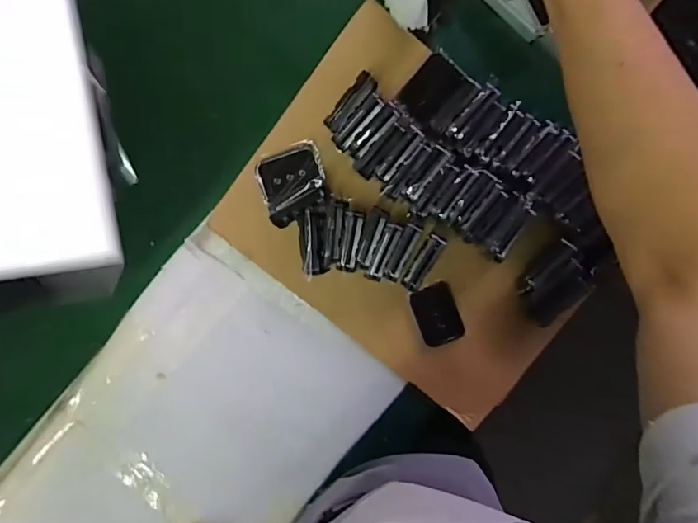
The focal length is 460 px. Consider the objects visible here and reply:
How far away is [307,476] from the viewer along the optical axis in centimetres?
71.0

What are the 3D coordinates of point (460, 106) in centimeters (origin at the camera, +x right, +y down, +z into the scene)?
(13.8, -19.1, 57.2)

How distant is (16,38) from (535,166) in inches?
21.09

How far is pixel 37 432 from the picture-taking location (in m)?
0.722

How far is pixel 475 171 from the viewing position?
23.28 inches

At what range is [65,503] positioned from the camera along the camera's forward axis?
72.8 centimetres

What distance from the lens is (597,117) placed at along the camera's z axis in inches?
11.76

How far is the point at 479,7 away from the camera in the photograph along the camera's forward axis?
0.666 m

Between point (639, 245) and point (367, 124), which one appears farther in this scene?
point (367, 124)

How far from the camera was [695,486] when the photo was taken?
0.224 meters

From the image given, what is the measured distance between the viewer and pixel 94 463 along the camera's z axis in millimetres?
725

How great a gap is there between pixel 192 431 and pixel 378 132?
52.4 centimetres

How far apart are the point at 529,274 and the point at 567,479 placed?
39.2 cm

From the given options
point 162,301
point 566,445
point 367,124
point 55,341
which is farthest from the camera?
point 55,341

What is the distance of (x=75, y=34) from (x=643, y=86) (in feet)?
1.202

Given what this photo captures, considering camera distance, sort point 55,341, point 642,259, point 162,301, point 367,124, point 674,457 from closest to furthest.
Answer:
point 674,457 → point 642,259 → point 367,124 → point 162,301 → point 55,341

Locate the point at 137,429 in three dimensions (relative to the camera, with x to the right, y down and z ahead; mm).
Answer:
(-328, 260, 719)

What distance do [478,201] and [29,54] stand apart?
0.479 m

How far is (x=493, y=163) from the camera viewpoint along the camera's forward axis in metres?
0.585

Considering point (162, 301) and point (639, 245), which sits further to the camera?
point (162, 301)

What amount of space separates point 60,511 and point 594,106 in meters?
0.896

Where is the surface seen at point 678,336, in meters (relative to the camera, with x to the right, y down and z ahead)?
(0.192, 0.044, 0.270)

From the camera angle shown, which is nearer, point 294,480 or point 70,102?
point 70,102
